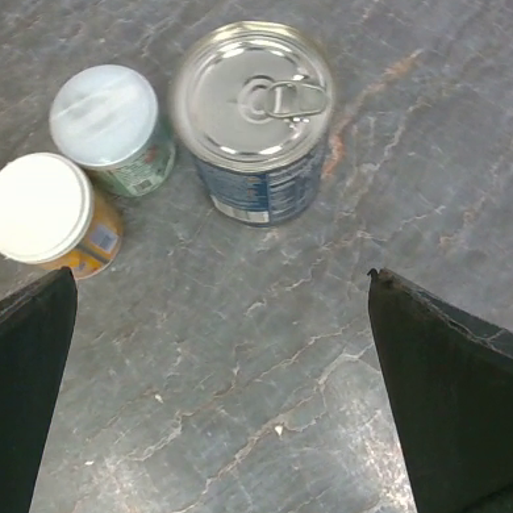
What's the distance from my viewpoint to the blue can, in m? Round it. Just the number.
0.26
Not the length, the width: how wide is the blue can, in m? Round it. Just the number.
0.08
